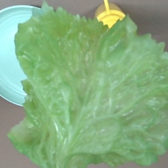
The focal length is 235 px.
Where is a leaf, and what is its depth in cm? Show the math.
Position in the image: (99, 98)
Edges: (24, 22), (151, 164)
Size in pixels = sqrt((151 - 24)**2 + (164 - 22)**2) = 191 px
Physical size ~ 11.2 cm
Depth = focal length * physical size / size in pixels = 235 * 11.2 / 191 = 13.8 cm
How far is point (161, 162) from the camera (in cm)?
56.6
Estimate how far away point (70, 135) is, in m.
0.137
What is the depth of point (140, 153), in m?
0.141
